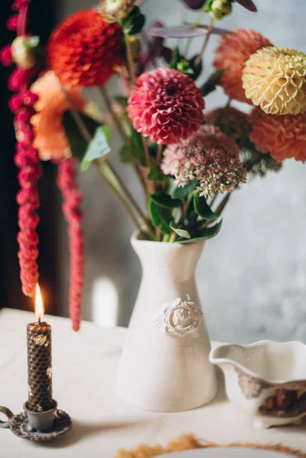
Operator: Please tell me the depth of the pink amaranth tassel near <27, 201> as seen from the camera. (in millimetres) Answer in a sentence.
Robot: In camera coordinates, the pink amaranth tassel near <27, 201> has a depth of 941 mm.
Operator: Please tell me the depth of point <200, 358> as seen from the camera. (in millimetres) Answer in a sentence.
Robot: In camera coordinates, point <200, 358> has a depth of 958 mm.
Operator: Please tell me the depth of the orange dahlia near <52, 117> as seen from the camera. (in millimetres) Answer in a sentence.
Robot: In camera coordinates, the orange dahlia near <52, 117> has a depth of 972 mm.
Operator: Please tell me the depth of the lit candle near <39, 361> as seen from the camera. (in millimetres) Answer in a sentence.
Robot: In camera coordinates, the lit candle near <39, 361> has a depth of 878 mm.
